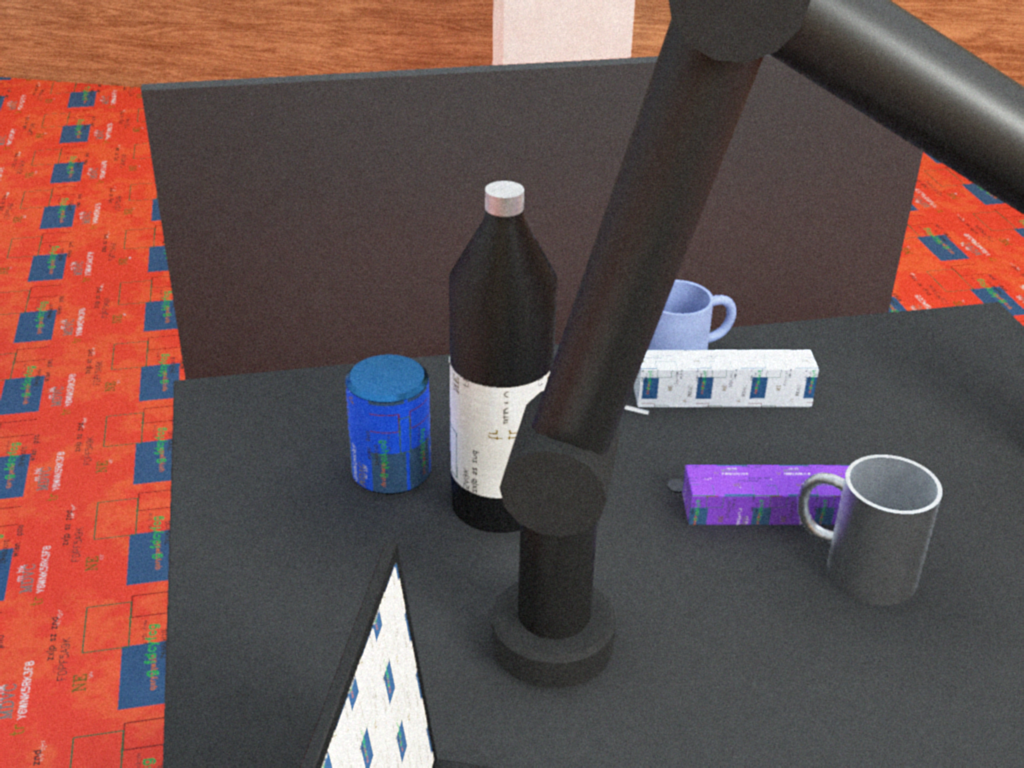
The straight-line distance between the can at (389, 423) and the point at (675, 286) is thirty-nine centimetres.
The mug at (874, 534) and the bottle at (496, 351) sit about thirty-four centimetres from each other.
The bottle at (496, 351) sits one hundred centimetres from the camera.
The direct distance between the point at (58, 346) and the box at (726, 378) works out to one hundred eighty-seven centimetres.
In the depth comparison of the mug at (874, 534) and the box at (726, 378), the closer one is the mug.
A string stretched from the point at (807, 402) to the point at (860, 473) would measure twenty-three centimetres.
